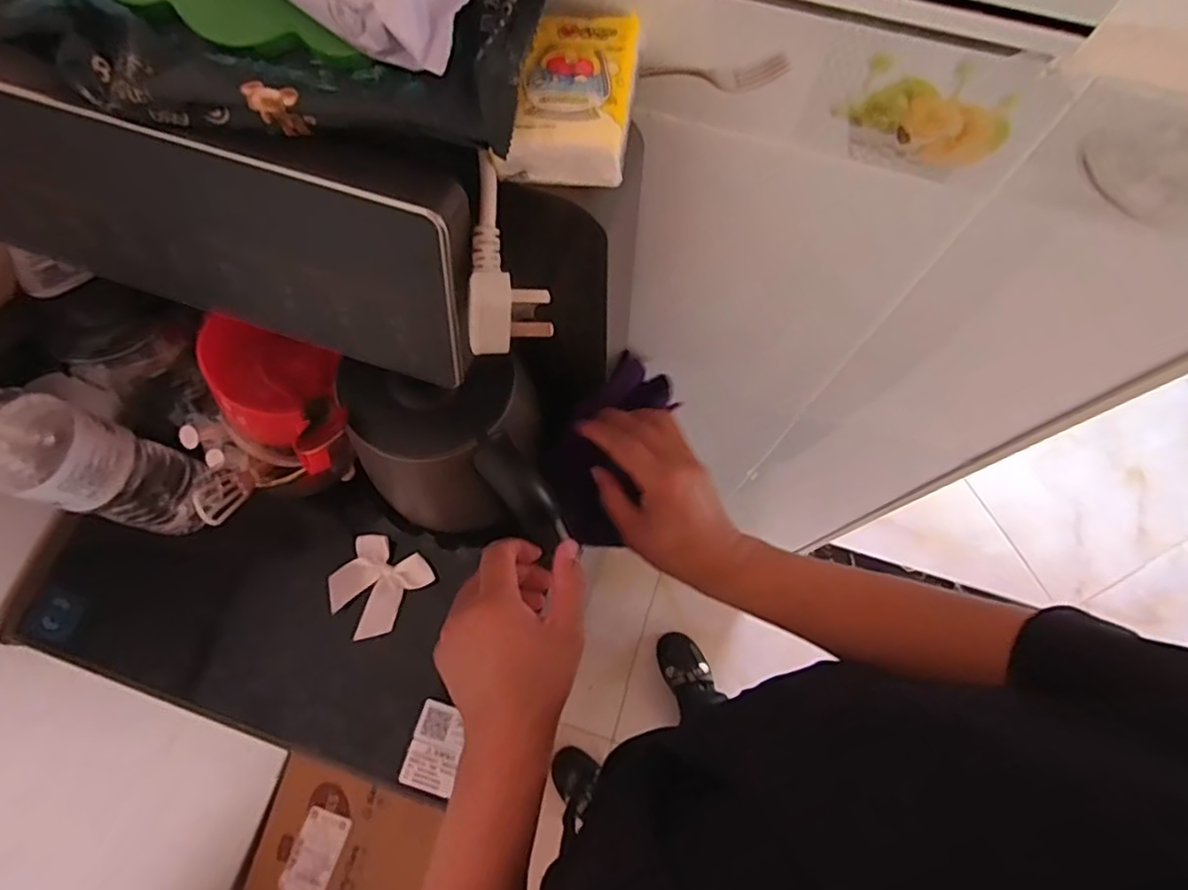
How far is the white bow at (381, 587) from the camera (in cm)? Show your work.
Edges: (424, 557), (353, 639)
Actual size ~ 8.8 cm
Size in the image = sqrt((424 - 353)**2 + (639 - 557)**2) = 108 px
Focal length ~ 630 px
Depth = focal length * actual size / size in the image = 630 * 8.8 / 108 = 51.3 cm
